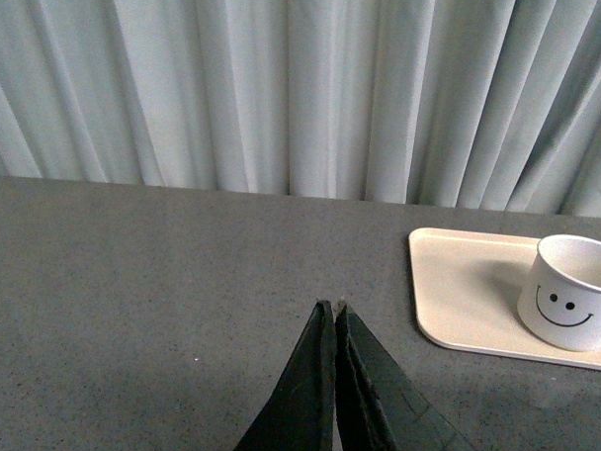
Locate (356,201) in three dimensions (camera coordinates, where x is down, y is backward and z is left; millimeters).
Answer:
(-42, -683, -96)

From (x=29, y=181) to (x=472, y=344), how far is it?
0.800 m

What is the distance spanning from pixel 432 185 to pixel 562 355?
0.339 metres

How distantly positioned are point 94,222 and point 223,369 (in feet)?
1.226

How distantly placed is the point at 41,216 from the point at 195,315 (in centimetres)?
37.5

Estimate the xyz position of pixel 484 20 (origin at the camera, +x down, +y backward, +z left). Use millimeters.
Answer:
(-256, -495, -230)

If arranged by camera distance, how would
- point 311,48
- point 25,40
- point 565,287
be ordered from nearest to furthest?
point 565,287 → point 311,48 → point 25,40

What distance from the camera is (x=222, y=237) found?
1.867ft

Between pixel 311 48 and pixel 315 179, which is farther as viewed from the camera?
pixel 315 179

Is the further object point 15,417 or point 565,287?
point 565,287

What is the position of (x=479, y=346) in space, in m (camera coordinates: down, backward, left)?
(0.118, -0.382, -0.174)

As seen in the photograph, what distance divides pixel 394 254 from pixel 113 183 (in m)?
0.534

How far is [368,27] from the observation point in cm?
55.2

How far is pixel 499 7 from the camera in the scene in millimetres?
478

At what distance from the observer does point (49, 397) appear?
1.097ft

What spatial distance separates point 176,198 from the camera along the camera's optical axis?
2.255 ft

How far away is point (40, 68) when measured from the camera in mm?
618

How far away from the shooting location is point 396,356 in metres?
0.383

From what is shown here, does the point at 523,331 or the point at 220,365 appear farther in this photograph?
the point at 523,331

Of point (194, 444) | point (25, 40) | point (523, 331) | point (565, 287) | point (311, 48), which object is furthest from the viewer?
point (25, 40)

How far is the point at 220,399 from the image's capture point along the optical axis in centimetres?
33.9

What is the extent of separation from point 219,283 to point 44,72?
18.21 inches

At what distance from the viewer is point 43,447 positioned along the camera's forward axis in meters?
0.296
